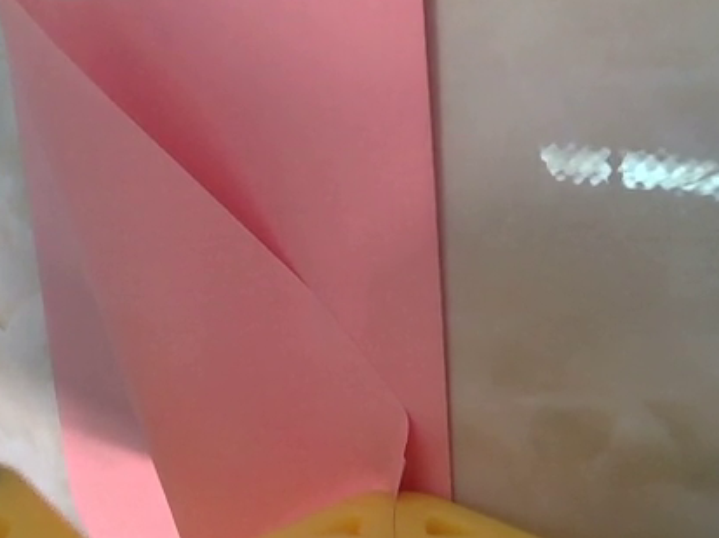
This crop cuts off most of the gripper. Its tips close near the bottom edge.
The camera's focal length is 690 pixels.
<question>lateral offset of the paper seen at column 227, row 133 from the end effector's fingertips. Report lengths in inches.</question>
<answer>left 0.9</answer>
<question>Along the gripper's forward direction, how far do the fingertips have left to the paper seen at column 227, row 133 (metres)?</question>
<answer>0.025</answer>
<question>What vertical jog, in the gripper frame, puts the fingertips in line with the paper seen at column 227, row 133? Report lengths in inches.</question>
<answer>up 1.9</answer>
